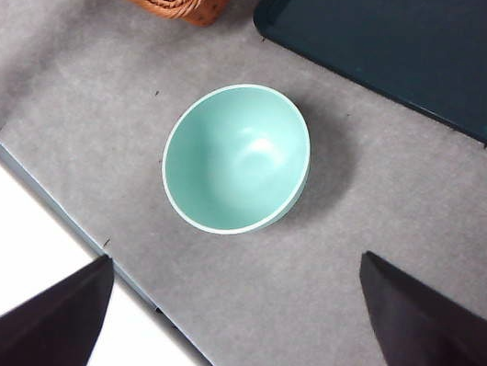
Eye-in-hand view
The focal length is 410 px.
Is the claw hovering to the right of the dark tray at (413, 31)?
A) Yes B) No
B
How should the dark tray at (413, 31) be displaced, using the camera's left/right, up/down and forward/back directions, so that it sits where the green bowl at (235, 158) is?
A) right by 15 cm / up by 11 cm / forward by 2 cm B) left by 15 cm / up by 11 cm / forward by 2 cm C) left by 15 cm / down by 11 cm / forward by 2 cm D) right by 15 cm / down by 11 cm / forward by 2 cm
C
